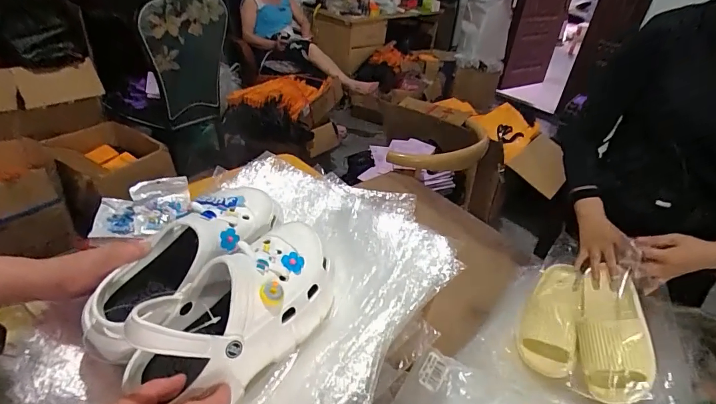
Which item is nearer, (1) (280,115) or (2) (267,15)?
(1) (280,115)

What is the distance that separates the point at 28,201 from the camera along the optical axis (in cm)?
178.2

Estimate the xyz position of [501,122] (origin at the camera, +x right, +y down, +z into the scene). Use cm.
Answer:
(83.9, -46.8, 237.8)

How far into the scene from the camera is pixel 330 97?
2294 millimetres

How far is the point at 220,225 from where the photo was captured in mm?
459

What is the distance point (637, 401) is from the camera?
674 millimetres

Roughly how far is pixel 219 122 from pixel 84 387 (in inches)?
89.88

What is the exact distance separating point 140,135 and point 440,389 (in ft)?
6.811

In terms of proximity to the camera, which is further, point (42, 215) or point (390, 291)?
point (42, 215)

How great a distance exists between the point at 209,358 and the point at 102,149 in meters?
2.219

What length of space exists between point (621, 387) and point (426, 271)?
0.441 meters

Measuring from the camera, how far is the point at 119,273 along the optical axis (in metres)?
0.428

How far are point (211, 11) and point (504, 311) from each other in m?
1.795

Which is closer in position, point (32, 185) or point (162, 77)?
point (32, 185)

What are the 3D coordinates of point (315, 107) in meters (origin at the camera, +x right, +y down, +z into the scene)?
(-0.261, -0.576, 2.412)

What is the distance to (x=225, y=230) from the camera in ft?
1.504

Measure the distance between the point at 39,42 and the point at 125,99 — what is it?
485mm

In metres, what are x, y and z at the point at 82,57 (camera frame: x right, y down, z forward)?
(-1.496, -0.784, 2.114)

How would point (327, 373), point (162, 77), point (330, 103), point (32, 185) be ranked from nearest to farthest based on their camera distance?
point (327, 373)
point (32, 185)
point (162, 77)
point (330, 103)

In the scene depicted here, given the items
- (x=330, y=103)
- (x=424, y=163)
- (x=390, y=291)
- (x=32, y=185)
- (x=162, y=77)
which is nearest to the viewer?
(x=390, y=291)

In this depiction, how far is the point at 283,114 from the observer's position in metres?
2.207

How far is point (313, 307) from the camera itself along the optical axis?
0.439 m

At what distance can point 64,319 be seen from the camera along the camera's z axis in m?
0.444
